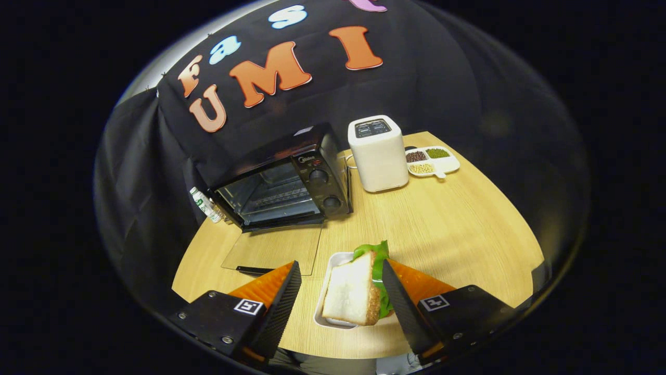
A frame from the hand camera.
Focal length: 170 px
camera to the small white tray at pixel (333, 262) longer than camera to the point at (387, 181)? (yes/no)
no
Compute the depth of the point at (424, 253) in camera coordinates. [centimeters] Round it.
From where the picture was taken, the point at (424, 253) is about 25 centimeters away.
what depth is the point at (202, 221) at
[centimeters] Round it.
In this image, the depth of the point at (202, 221) is roughly 81 centimeters.
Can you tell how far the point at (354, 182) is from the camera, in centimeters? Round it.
The point at (354, 182) sits 47 centimeters from the camera.
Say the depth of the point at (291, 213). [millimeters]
Along the camera's viewing axis, the point at (291, 213) is 406 millimeters out.
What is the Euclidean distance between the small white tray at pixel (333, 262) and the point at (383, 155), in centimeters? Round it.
Straight-line distance, the small white tray at pixel (333, 262) to the point at (383, 155): 25 centimeters.
